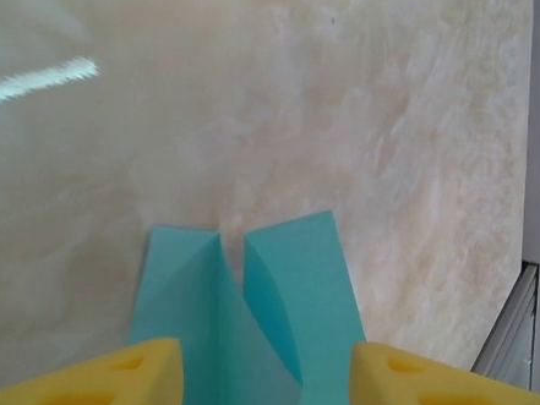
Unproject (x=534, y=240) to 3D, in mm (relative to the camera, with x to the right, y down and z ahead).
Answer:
(346, 49, 633)

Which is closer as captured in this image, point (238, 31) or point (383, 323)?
point (238, 31)

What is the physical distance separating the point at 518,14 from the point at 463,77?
0.140m

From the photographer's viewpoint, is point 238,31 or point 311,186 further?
point 311,186

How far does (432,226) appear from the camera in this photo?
32.3 centimetres

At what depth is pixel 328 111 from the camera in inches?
8.04

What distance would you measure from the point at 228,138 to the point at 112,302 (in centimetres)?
6.3

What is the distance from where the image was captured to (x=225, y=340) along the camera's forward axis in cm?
16.5

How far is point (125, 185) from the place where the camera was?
132 mm

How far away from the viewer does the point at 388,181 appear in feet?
0.852

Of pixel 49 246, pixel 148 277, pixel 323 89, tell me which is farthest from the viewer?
pixel 323 89

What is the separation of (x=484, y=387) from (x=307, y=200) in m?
0.134

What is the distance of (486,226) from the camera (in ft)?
1.392

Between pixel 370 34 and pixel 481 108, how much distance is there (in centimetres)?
18.6

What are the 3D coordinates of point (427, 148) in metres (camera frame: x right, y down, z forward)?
(0.097, -0.033, 0.295)

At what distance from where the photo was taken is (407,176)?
278 mm

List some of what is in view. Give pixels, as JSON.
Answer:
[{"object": "paper", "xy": [295, 282]}]

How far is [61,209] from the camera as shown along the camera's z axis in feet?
0.389
